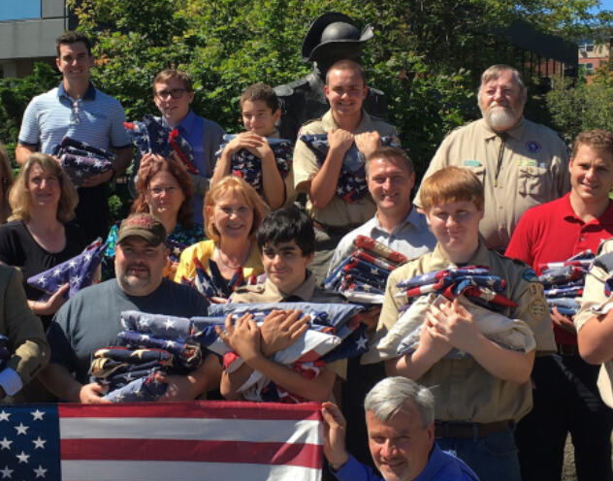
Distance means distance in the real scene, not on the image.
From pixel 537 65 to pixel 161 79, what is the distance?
163 ft

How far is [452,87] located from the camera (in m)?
9.57

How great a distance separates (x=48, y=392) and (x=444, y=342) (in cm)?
187

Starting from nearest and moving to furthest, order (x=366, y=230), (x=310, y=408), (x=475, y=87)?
(x=310, y=408) < (x=366, y=230) < (x=475, y=87)

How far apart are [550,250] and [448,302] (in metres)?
1.13

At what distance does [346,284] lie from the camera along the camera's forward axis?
13.5ft

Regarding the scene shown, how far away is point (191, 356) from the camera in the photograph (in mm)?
3747

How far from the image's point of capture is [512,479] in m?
3.81

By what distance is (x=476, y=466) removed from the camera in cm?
372

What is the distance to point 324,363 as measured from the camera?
374 cm

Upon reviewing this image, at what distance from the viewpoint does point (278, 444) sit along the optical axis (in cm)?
357

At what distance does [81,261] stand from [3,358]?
0.93m

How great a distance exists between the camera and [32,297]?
15.3 feet

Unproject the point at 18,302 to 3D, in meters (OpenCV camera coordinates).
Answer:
(-1.30, 0.28, 3.96)

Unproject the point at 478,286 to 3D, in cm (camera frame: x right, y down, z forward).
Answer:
(68, 18, 359)

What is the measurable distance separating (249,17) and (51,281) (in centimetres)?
613

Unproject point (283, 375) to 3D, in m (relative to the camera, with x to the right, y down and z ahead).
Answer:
(-0.10, 0.55, 3.66)

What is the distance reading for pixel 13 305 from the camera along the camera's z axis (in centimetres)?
393

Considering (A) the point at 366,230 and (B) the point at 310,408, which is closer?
(B) the point at 310,408

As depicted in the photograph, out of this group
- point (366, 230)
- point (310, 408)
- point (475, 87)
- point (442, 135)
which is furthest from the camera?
point (475, 87)

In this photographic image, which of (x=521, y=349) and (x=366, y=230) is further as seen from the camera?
(x=366, y=230)

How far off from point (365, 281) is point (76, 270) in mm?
1550

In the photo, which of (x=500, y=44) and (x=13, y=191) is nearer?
(x=13, y=191)
